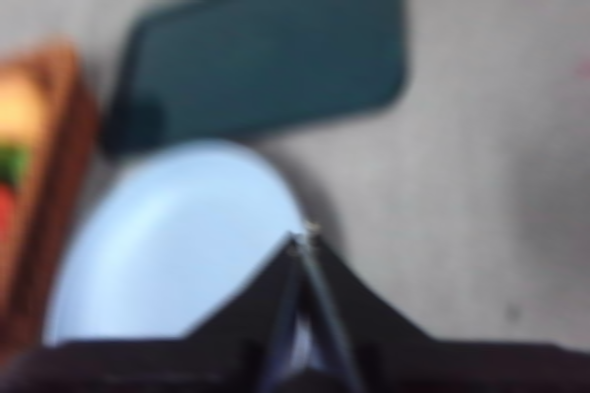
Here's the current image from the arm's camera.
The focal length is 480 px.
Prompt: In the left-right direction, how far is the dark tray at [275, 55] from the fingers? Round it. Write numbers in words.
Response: Left two centimetres

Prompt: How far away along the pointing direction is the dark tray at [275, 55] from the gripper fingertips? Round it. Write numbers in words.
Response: Twenty-six centimetres

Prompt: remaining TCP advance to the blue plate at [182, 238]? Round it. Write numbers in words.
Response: Nineteen centimetres

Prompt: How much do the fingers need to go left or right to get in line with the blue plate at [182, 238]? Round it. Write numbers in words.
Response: Left nine centimetres

